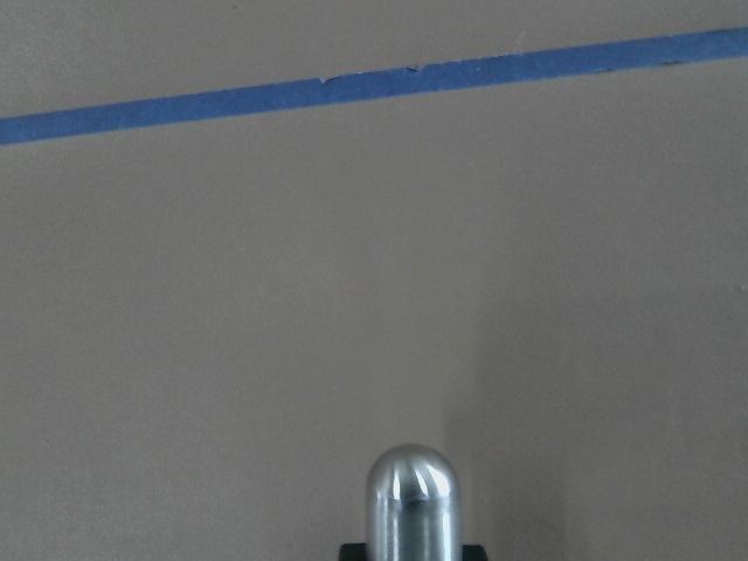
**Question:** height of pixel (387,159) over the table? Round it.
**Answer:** 0 cm

